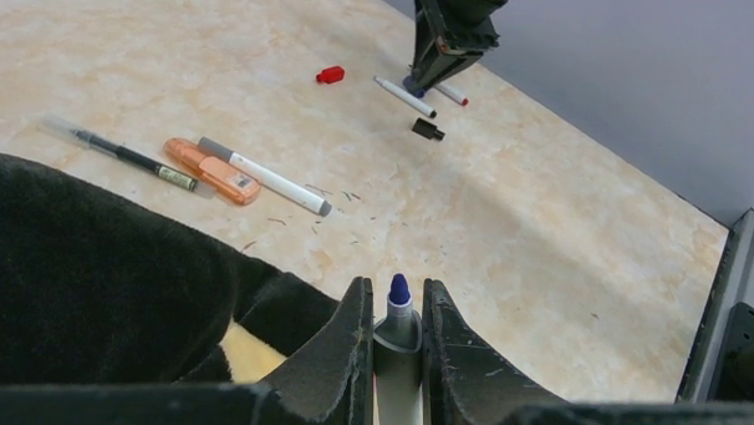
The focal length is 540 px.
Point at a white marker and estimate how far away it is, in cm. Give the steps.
Position in the image: (273, 181)
Opposite edges: (199, 142), (330, 211)
Span in pixels = sqrt((330 - 199)**2 + (211 - 142)**2) = 148 px
Real span ~ 12.1 cm
Distance from the camera = focal length * real span / span in pixels = 540 * 12.1 / 148 = 44.1 cm
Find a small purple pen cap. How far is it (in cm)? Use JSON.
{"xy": [401, 292], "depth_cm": 12.4}
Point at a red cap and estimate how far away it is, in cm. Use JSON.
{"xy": [331, 75], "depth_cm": 57.9}
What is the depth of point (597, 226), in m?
0.559
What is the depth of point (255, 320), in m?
0.308
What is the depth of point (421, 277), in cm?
43.1
